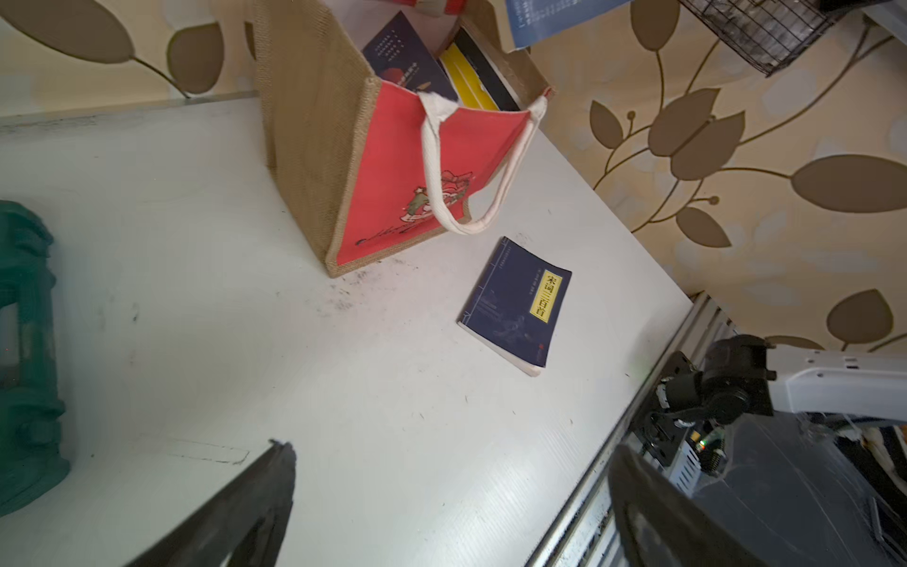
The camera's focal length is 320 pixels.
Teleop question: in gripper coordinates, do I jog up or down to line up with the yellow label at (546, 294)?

Down

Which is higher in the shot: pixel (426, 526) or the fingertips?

The fingertips

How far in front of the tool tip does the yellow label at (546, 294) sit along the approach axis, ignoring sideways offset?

376 mm

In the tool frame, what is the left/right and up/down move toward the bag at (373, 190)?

79 mm left; 22 mm up

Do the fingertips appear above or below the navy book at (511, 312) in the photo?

Below

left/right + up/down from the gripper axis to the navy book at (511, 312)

87 mm right; 158 mm down

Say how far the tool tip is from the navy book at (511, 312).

379 mm

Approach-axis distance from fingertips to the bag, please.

258 mm

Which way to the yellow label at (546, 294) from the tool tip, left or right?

Right

